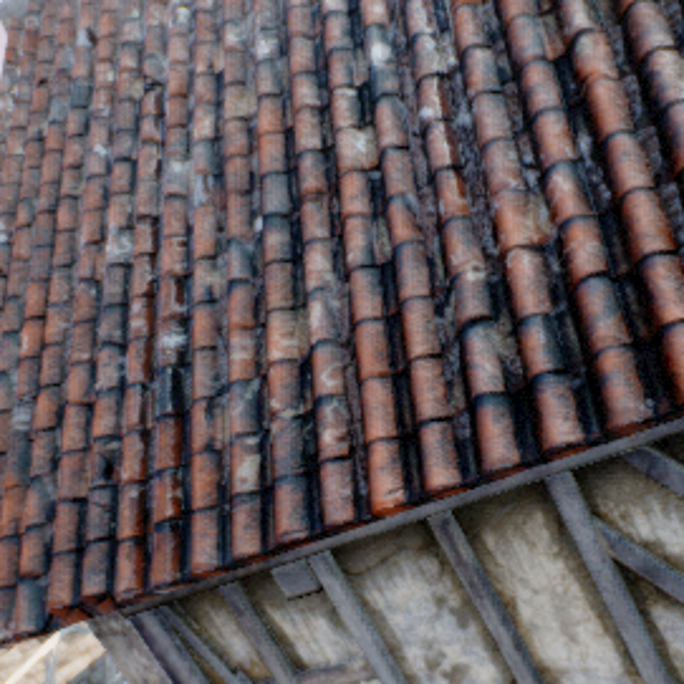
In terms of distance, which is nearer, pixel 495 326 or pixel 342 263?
pixel 495 326

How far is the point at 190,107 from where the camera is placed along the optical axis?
4073mm

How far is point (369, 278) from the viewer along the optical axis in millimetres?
2797

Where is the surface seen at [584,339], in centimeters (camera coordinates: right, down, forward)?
(67, 0, 220)

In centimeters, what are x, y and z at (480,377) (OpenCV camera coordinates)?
(41, 11, 232)

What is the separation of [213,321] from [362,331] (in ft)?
2.62

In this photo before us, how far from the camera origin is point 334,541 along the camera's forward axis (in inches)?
103

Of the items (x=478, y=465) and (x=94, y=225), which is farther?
(x=94, y=225)

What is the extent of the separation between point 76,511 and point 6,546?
1.34 feet

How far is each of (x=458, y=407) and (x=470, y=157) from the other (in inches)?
35.8

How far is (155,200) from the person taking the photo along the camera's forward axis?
154 inches

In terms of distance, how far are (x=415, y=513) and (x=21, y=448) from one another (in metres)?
2.02

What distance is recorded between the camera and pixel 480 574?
8.18 feet

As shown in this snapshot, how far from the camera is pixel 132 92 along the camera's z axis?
4452mm

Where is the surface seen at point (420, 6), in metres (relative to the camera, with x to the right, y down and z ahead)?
(0.31, -1.26, 3.23)

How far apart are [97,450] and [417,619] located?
147 cm

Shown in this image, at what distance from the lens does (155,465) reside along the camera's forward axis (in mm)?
3129

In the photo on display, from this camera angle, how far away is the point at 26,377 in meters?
3.87

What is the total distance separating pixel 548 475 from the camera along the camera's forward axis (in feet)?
7.47

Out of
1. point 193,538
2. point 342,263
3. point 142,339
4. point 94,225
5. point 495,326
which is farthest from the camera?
point 94,225

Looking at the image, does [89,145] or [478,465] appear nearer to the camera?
[478,465]

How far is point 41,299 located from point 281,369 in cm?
180

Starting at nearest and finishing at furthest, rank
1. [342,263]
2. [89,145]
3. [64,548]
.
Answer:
1. [342,263]
2. [64,548]
3. [89,145]
